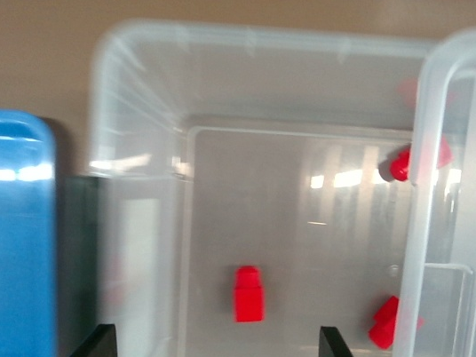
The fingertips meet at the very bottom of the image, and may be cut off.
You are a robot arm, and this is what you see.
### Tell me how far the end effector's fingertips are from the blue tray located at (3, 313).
~36.9 cm

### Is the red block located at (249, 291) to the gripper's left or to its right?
right

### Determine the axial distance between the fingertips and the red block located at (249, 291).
~20.2 cm

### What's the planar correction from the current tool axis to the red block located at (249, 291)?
2.1 cm to the right, 3.7 cm down

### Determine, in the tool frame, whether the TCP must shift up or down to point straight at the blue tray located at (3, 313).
down

